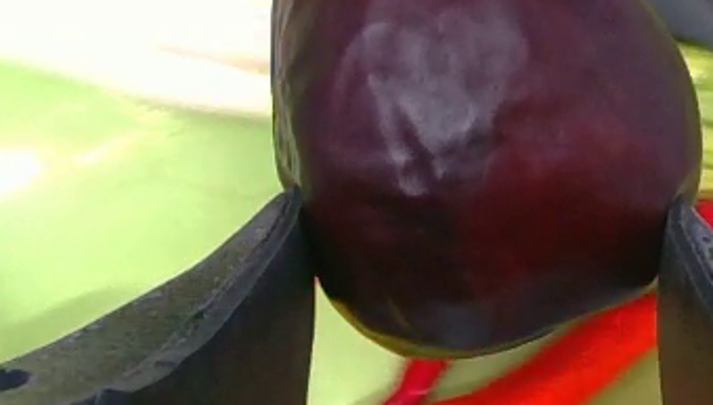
Prompt: Which is the more faraway one, the point at 514,336 or the point at 470,391?
Response: The point at 470,391.

Prompt: Estimate how far the point at 175,9 lies from the point at 42,374 in the physical scene.
Response: Roughly 19.7 centimeters.

Prompt: What is the depth value of the point at 103,158?
Response: Roughly 30.9 centimeters.

Prompt: I'm trying to tell which is farther from the camera, the point at 78,242 or the point at 175,9.
Response: The point at 78,242.

Prompt: Tell me the distance from the viewpoint to the point at 42,374.
Response: Roughly 8.5 centimeters.

